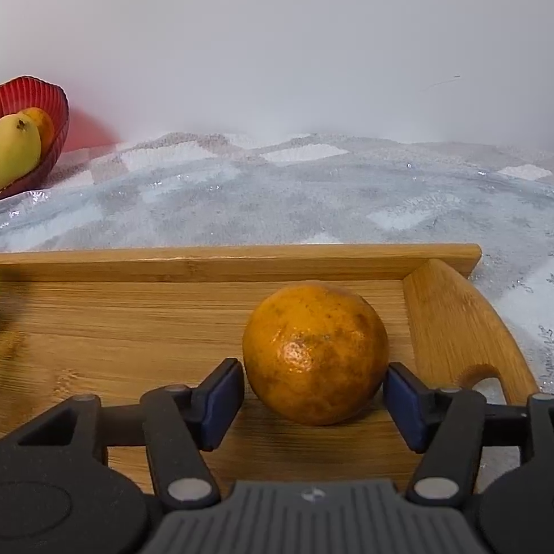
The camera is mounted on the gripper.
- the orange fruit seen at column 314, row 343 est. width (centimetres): 5.1
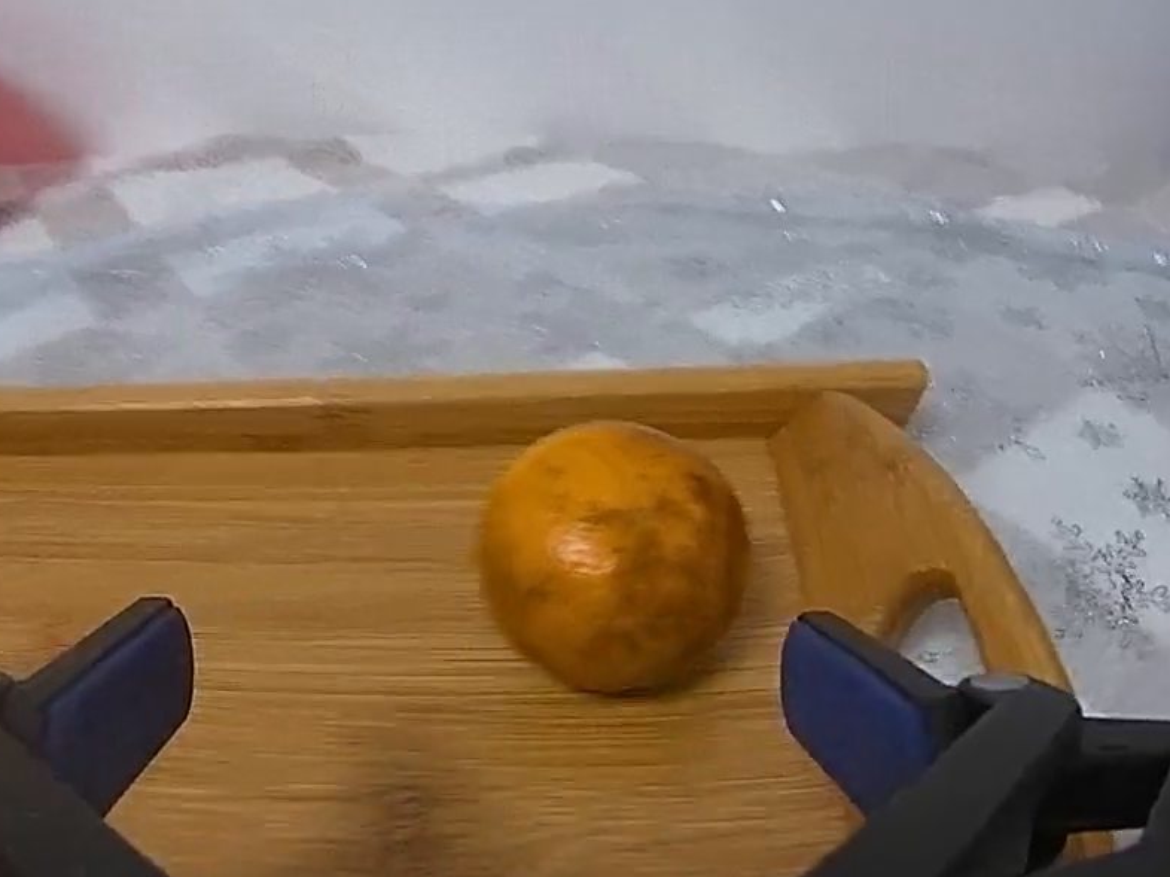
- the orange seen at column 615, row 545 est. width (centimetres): 5.2
